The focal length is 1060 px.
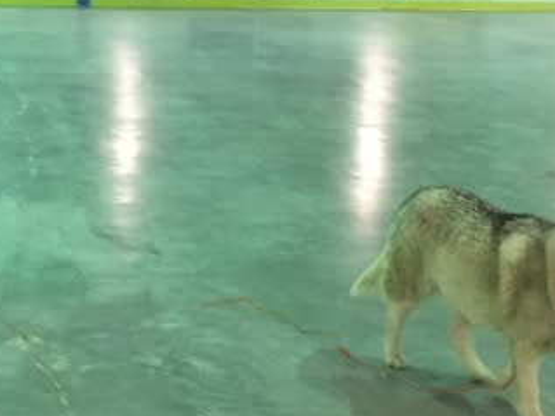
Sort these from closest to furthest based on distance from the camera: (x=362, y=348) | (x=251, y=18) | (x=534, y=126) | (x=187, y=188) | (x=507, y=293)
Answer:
(x=507, y=293) → (x=362, y=348) → (x=187, y=188) → (x=534, y=126) → (x=251, y=18)

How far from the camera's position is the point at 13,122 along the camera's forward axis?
977cm

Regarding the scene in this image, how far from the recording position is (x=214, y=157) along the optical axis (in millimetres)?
8609

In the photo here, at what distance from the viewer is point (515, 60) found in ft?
53.5

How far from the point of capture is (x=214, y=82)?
510 inches

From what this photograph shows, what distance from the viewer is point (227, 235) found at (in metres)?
6.39

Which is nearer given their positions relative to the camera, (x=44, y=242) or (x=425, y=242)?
(x=425, y=242)

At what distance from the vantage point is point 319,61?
15.6 metres

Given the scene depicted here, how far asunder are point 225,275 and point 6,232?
1.50m

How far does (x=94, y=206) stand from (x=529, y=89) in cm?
764

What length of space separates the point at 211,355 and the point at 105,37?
1430 centimetres

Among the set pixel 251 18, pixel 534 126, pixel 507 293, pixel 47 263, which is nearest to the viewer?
pixel 507 293

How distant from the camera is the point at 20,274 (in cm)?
556

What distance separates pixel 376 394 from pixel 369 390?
40 mm

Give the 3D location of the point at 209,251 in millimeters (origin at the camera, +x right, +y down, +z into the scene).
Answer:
(-390, 248, 6052)

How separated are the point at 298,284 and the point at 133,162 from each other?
3.04m

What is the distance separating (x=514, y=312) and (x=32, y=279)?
270 centimetres

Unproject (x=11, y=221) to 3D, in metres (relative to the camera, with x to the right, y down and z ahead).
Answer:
(-1.66, 0.09, 6.51)

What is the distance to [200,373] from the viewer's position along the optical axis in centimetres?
439

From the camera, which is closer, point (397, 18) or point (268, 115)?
point (268, 115)

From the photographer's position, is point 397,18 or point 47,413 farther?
point 397,18

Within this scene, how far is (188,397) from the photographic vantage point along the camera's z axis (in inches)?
163

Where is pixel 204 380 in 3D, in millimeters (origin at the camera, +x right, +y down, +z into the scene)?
(-299, 700, 4317)
